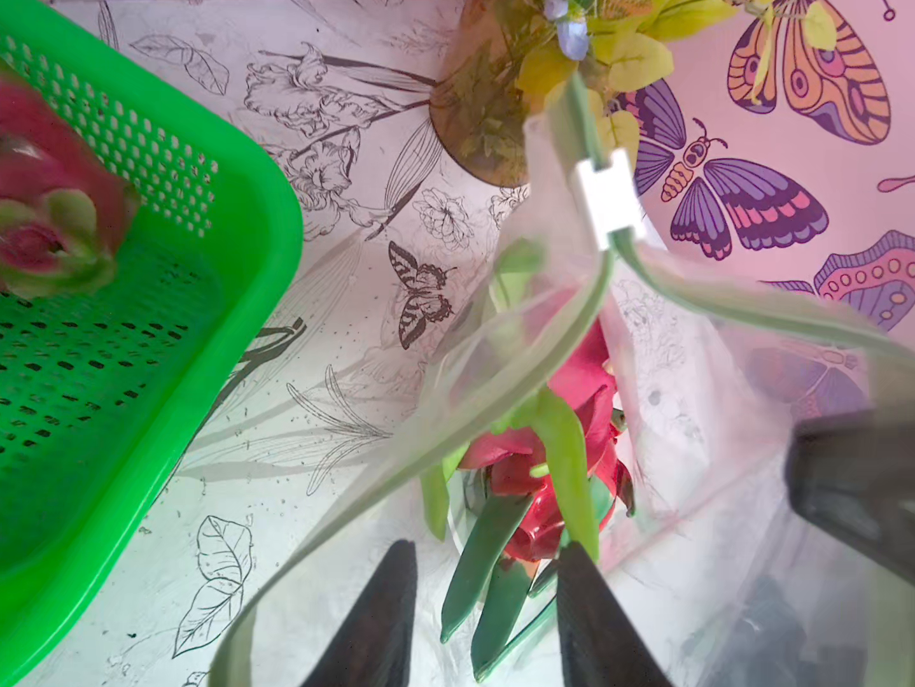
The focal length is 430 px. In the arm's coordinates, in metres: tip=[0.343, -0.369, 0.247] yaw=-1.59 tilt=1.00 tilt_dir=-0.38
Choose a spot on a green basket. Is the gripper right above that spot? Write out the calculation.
Green basket: pixel (59, 395)
Spot straight below the gripper: (320, 546)
Gap right in the picture ~ -0.152 m
Gap up in the picture ~ 0.073 m
Picture right, in the arm's axes = (cos(yaw), sin(yaw)) = (cos(-1.59), sin(-1.59)) = (-0.019, -1.000)
Picture up, in the arm's axes = (-sin(yaw), cos(yaw)) = (1.000, -0.019)
Move = gap right * picture right + gap up * picture up = -0.152 * (-0.019, -1.000) + 0.073 * (1.000, -0.019) = (0.076, 0.151) m
New position = tip + move = (0.343, -0.369) + (0.076, 0.151) = (0.419, -0.218) m
Length of the move = sqrt(0.076**2 + 0.151**2) = 0.169 m
Lined up (within 0.02 m)? 0.169 >= 0.02, so no
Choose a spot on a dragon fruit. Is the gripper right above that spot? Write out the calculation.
Dragon fruit: pixel (16, 214)
Spot straight below the gripper: (320, 546)
Gap right in the picture ~ -0.162 m
Gap up in the picture ~ 0.127 m
Picture right, in the arm's axes = (cos(yaw), sin(yaw)) = (cos(-1.59), sin(-1.59)) = (-0.019, -1.000)
Picture up, in the arm's axes = (-sin(yaw), cos(yaw)) = (1.000, -0.019)
Move = gap right * picture right + gap up * picture up = -0.162 * (-0.019, -1.000) + 0.127 * (1.000, -0.019) = (0.130, 0.160) m
New position = tip + move = (0.343, -0.369) + (0.130, 0.160) = (0.473, -0.209) m
Length of the move = sqrt(0.130**2 + 0.160**2) = 0.206 m
Lined up (within 0.02 m)? 0.206 >= 0.02, so no
